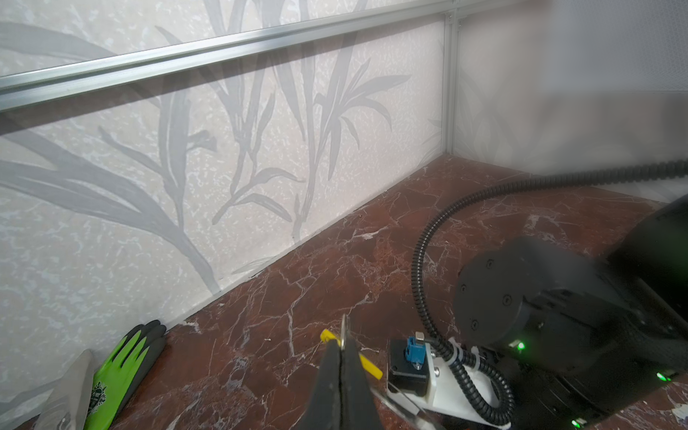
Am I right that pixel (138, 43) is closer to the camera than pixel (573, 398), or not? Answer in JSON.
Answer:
{"result": false}
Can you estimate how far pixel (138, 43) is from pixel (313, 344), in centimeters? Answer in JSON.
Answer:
{"result_cm": 48.6}
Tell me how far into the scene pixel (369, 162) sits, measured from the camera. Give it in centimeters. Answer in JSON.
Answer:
{"result_cm": 69.6}
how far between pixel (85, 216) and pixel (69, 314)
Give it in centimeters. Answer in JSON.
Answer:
{"result_cm": 16.0}
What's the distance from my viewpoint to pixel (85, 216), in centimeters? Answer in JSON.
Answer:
{"result_cm": 37.4}
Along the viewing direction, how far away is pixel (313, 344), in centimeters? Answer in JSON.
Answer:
{"result_cm": 38.8}
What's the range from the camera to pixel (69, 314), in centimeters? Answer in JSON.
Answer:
{"result_cm": 40.0}
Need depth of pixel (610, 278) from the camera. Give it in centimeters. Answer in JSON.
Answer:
{"result_cm": 14.7}
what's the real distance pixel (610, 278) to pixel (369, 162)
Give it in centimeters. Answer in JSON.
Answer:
{"result_cm": 58.1}
